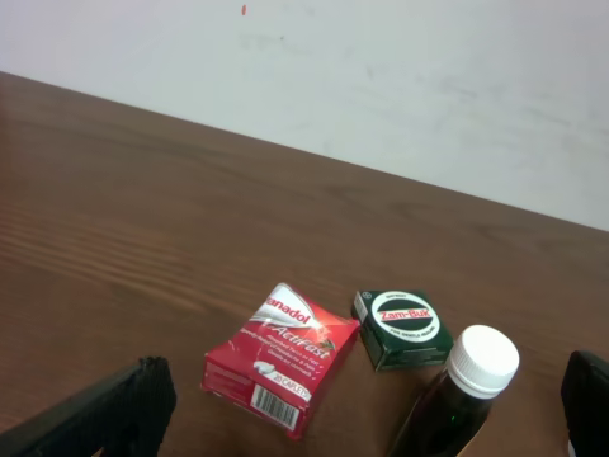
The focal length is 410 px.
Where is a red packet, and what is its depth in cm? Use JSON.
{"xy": [282, 359], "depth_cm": 25.8}
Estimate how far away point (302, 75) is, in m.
0.579
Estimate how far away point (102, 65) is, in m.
0.598
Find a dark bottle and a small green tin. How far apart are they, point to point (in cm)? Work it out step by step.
Dark bottle: at (464, 389), depth ≈ 19.5 cm
Small green tin: at (401, 326), depth ≈ 32.6 cm
Gap across the image ≈ 1.7 cm
Depth gap = 32.6 - 19.5 = 13.1 cm
Distance = sqrt(gap across the image^2 + depth gap^2) = sqrt(1.7^2 + 13.1^2) = 13.2 cm
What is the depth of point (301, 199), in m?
0.511
